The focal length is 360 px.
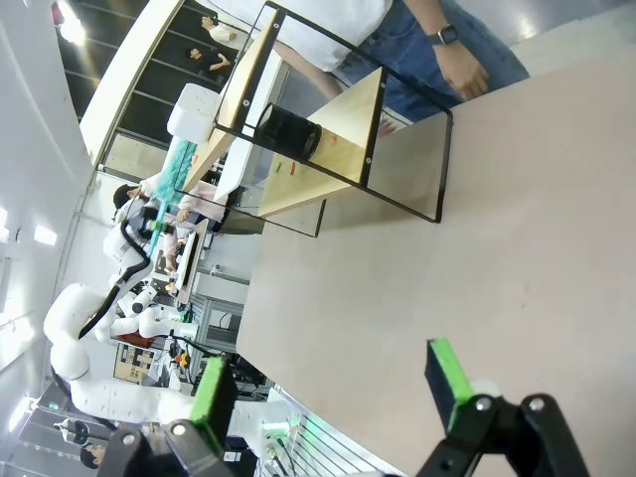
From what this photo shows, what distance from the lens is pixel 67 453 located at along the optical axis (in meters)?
3.176

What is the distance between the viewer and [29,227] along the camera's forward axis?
9.541ft

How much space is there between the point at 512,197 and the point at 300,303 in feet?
1.847

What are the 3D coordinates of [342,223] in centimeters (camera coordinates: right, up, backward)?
(5.2, 5.0, -79.3)

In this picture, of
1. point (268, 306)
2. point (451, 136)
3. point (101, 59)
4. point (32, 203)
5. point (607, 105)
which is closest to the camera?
point (607, 105)

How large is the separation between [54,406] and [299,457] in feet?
16.639

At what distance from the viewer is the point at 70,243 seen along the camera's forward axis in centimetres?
434.1

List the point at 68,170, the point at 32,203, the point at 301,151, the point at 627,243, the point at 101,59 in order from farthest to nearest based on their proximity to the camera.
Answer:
the point at 101,59 → the point at 68,170 → the point at 32,203 → the point at 301,151 → the point at 627,243

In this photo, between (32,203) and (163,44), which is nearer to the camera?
(32,203)

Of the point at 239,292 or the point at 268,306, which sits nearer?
the point at 268,306

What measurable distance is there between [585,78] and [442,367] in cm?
46.8

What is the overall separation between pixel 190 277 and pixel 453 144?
2.174 m

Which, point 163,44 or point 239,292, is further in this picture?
point 163,44

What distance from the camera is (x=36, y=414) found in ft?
11.261

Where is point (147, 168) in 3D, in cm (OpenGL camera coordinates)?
(-256.5, 115.9, -488.0)

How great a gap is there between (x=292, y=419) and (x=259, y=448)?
14.0cm

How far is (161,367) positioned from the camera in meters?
2.749

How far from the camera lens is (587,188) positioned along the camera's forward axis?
1.070 feet

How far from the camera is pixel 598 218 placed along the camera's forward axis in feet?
1.009

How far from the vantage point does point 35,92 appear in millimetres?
2040

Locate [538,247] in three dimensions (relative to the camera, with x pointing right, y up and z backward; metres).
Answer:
(0.262, -0.003, -0.373)

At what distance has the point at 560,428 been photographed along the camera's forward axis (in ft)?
0.235

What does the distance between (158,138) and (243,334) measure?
465.6 centimetres
